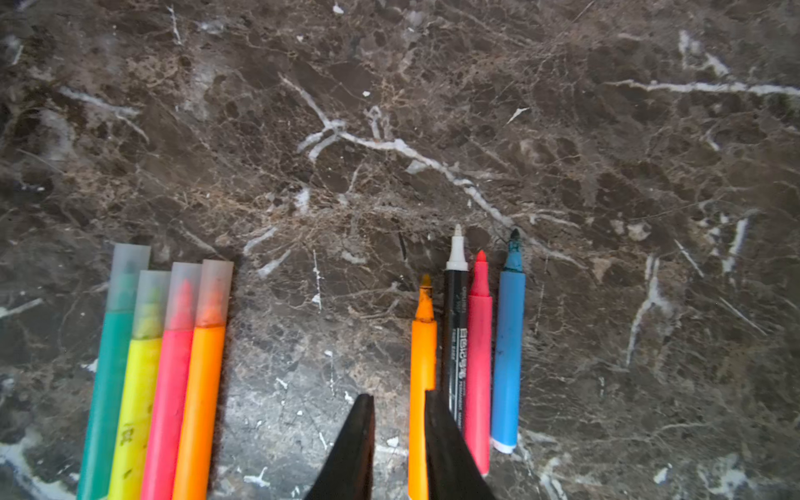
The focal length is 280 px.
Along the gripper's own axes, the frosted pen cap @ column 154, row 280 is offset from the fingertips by 0.140 m left, 0.002 m up and 0.071 m forward.
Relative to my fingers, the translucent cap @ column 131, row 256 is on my left.
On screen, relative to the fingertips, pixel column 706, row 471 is lower.
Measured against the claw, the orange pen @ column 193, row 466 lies left.
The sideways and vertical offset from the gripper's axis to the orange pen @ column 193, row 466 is 0.114 m left and 0.080 m down.
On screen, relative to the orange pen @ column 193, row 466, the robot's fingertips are higher.
